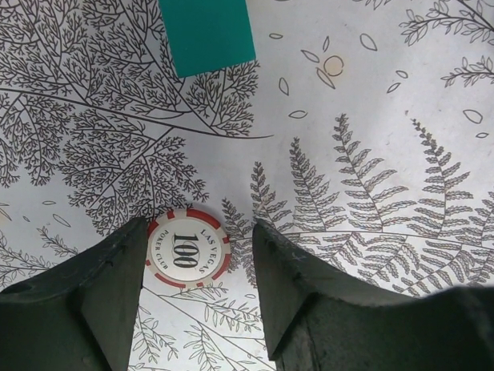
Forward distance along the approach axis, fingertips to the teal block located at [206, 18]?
21 mm
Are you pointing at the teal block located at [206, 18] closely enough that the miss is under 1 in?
no
